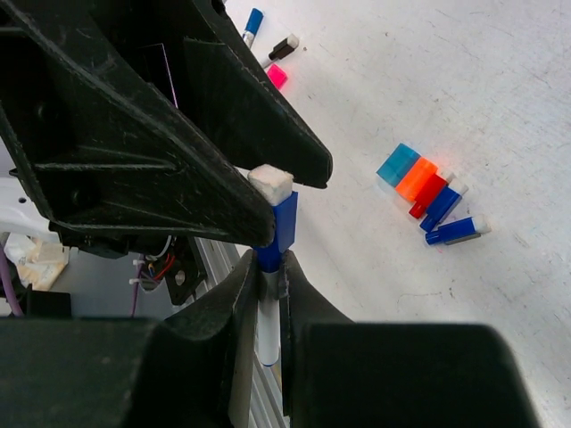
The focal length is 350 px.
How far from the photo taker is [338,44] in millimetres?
363

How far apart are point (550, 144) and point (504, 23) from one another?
0.336 feet

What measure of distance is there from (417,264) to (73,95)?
0.760 feet

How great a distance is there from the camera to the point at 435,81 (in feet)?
0.91

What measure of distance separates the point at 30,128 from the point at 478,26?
0.30 m

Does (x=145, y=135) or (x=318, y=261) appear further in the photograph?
(x=318, y=261)

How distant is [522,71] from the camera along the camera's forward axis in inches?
9.26

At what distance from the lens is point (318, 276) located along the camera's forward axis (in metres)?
0.31

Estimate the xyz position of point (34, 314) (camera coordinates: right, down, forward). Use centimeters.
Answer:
(-48.2, 18.2, 66.2)

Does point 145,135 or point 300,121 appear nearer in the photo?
point 145,135

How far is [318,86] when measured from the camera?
1.209 feet

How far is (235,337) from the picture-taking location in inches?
3.34

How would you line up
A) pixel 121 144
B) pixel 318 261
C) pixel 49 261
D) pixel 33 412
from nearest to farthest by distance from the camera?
pixel 33 412
pixel 121 144
pixel 318 261
pixel 49 261

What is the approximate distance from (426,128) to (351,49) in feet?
0.43

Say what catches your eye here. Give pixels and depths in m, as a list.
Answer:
- magenta cap (277, 75): 0.407 m
- thin white pen (268, 331): 0.142 m

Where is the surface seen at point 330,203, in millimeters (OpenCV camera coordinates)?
(41, -14, 324)

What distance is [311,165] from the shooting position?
0.457ft

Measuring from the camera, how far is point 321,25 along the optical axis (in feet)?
1.27
